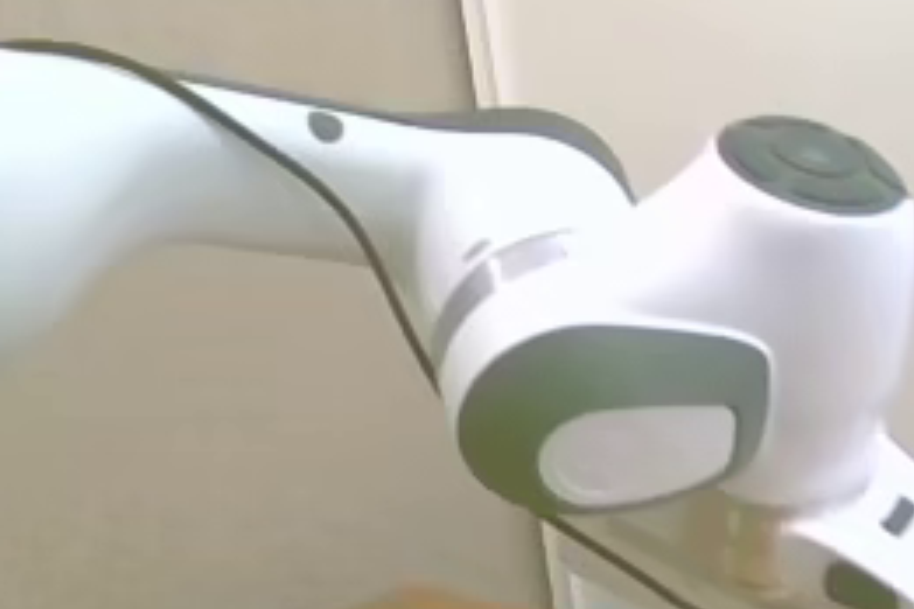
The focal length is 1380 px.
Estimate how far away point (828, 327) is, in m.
0.475
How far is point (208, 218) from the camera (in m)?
0.501
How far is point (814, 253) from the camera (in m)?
0.458
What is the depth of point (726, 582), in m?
0.609
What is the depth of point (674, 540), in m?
0.616
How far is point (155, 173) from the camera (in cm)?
46.0
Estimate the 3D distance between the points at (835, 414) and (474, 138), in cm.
17.6
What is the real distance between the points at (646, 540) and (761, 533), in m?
0.096
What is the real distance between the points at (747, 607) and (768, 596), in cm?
1.3
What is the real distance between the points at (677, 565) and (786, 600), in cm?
5.3
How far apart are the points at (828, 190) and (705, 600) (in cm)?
23.0
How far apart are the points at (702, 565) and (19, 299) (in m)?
0.321
